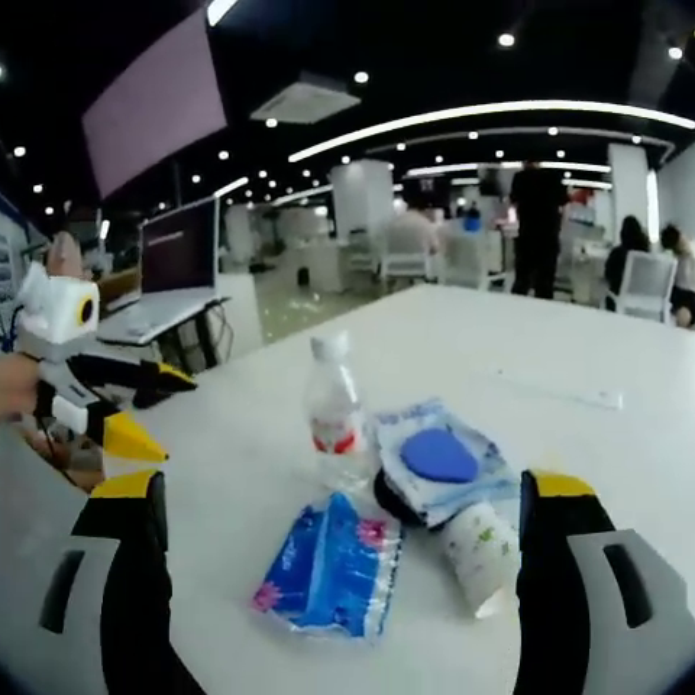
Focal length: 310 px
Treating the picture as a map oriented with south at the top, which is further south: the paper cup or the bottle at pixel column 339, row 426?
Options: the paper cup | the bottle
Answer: the bottle
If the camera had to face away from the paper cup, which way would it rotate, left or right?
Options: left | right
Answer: left
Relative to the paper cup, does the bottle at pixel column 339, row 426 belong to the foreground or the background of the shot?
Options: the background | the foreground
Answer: the background
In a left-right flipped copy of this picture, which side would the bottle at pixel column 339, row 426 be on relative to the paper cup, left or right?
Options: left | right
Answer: right
